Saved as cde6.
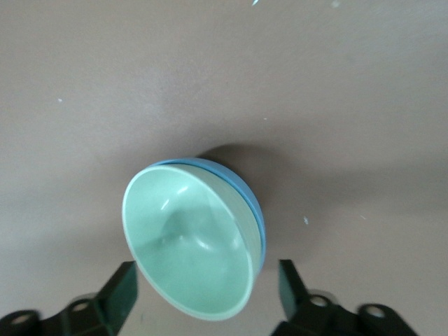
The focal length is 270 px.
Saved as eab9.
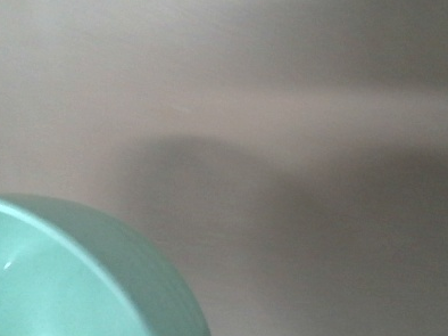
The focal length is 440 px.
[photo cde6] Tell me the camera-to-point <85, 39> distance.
Maybe 268 mm.
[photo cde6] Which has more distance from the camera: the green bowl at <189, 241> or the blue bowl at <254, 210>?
The more distant is the green bowl.
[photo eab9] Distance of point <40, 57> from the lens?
About 255 mm.
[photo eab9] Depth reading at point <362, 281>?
173 mm from the camera.
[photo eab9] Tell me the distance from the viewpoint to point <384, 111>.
Looks like 147 mm.
